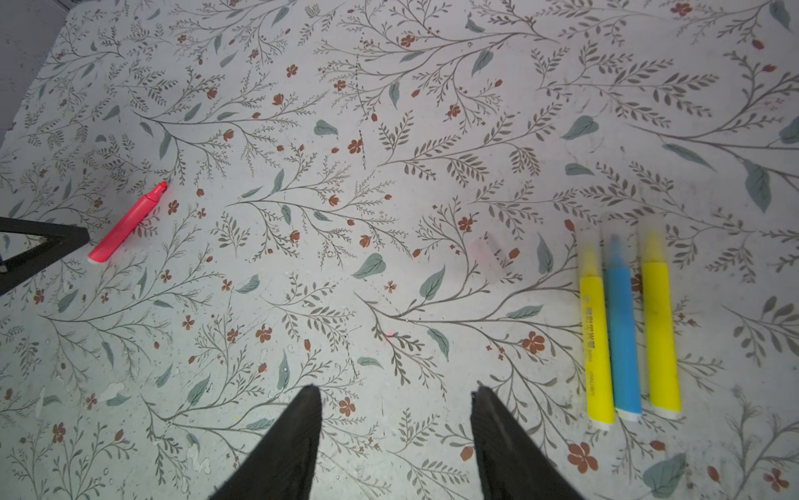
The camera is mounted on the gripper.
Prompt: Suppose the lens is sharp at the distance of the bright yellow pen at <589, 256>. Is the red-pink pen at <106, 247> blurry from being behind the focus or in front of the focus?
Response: behind the focus

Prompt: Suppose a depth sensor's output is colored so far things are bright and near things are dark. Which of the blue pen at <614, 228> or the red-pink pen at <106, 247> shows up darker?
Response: the blue pen

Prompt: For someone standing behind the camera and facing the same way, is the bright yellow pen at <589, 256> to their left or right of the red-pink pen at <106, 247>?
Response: right

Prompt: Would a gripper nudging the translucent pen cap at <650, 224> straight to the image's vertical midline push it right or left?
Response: left

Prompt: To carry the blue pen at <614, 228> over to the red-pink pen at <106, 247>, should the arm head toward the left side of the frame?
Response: yes

